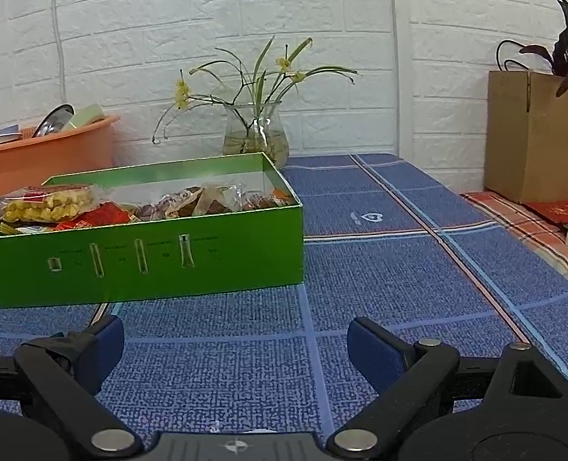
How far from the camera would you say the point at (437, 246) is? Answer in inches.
16.0 in
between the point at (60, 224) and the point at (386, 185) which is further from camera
the point at (386, 185)
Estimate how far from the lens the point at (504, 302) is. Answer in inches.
11.9 in
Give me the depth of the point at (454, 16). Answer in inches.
28.5 in
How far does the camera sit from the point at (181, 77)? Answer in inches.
29.1 in
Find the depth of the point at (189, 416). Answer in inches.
8.4 in
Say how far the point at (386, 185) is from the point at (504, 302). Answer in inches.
13.0 in
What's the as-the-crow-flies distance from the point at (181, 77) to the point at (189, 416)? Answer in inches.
26.6 in
